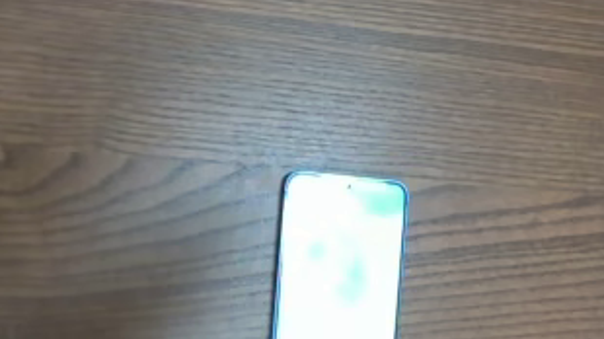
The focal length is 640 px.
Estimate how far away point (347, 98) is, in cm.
38.7
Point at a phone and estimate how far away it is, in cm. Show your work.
Position in the image: (345, 211)
Opposite edges: (275, 307), (396, 316)
Apparent size = sqrt((396 - 275)^2 + (316 - 307)^2) = 121 px
Actual size: about 7.3 cm
Distance = focal length * actual size / apparent size = 640 * 7.3 / 121 = 38.6 cm
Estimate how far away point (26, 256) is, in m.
0.345
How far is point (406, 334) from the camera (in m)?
0.389
